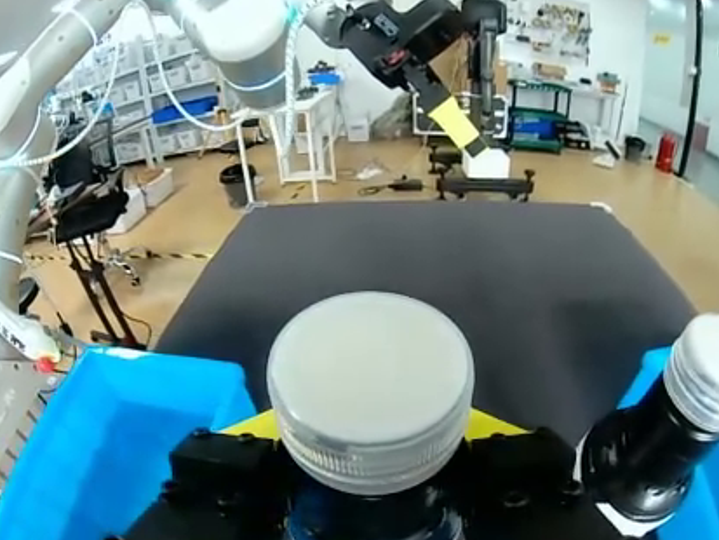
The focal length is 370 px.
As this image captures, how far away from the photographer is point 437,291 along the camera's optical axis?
0.430 m

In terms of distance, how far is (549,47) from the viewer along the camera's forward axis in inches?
129.57

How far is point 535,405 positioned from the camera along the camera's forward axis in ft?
0.927

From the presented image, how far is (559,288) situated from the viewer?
413mm

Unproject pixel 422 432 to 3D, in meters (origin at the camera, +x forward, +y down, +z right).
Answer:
(0.063, 0.030, 0.011)

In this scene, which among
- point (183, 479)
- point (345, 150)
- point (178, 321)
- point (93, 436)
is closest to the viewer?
point (183, 479)

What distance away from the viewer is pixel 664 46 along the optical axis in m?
2.589

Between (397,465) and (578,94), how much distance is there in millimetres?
4782

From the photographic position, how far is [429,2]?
286 millimetres

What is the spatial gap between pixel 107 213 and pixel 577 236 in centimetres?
191.9

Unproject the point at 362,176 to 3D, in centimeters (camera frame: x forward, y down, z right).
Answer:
(289.1, -74.6, 2.2)

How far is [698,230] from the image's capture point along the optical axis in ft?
6.297

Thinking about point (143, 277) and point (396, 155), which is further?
point (396, 155)

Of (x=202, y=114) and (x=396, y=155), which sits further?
(x=202, y=114)

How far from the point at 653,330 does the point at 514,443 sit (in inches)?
15.55

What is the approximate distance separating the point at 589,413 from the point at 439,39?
0.383 metres

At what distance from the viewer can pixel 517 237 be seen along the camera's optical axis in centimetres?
51.9

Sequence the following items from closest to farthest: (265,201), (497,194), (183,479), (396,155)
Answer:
(183,479)
(497,194)
(265,201)
(396,155)

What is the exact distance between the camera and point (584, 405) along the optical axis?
271mm

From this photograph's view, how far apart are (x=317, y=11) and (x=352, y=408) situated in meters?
0.388

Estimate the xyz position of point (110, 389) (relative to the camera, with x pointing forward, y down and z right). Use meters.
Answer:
(0.279, 0.111, -0.239)

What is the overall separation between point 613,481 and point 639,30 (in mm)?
5300

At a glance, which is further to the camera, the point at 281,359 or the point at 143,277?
the point at 143,277
